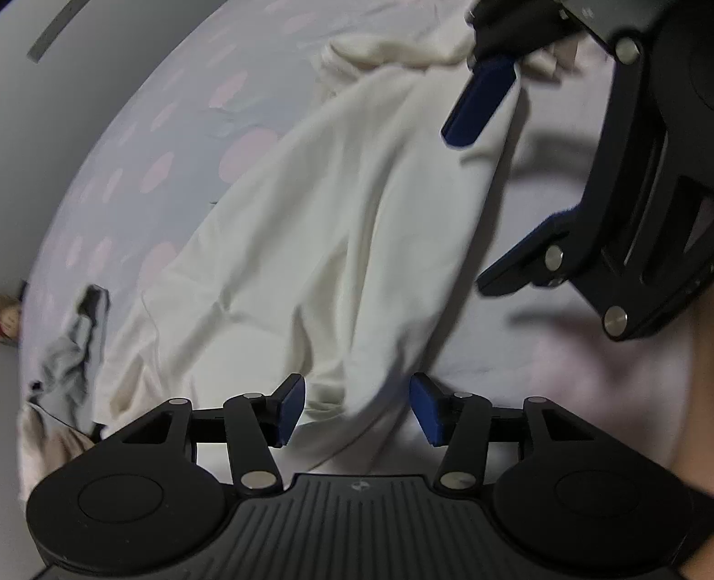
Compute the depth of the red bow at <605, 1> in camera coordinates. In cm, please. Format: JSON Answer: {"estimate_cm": null}
What distance is the point at <276, 292> from the camera at (cm)? Format: JSON Answer: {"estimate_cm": 18.9}
How far off is the cream-white garment at <311, 251> from whoever took this picture (cm)? Format: JSON Answer: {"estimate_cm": 19.1}
